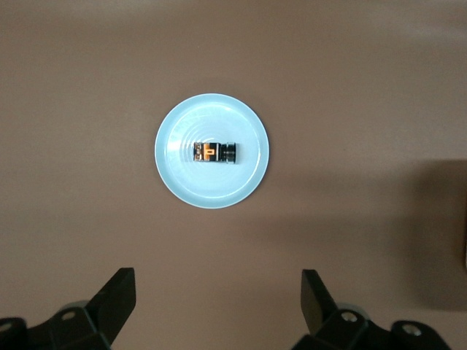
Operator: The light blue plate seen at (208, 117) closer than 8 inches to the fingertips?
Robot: nope
